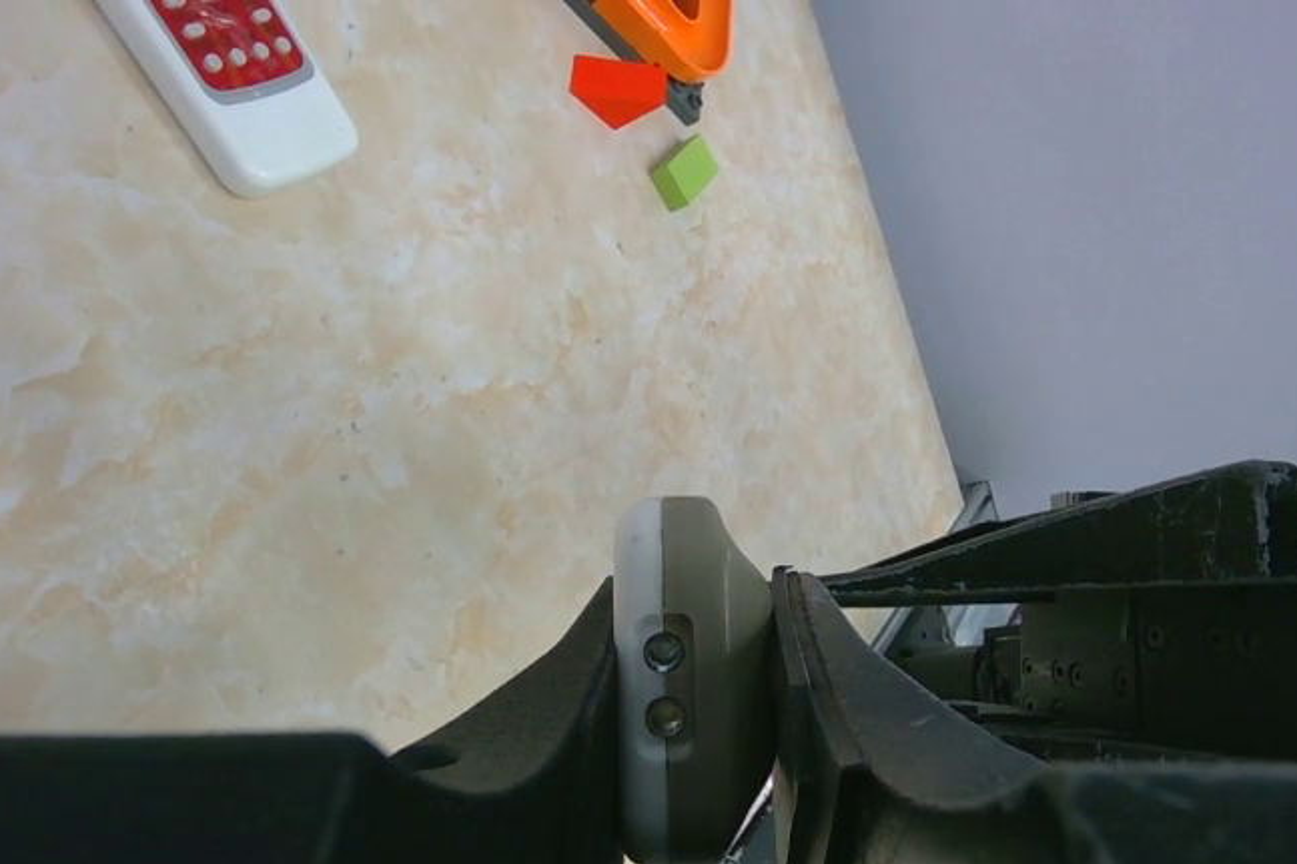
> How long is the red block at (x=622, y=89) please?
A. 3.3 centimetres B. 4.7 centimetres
B.
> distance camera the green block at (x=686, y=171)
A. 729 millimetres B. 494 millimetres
B.
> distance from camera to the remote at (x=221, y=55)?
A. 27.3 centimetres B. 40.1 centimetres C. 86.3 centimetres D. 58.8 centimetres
A.
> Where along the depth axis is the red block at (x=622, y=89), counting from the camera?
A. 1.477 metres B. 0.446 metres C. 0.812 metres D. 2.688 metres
B.
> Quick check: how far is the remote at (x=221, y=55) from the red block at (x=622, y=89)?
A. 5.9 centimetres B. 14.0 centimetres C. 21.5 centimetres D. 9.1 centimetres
C.
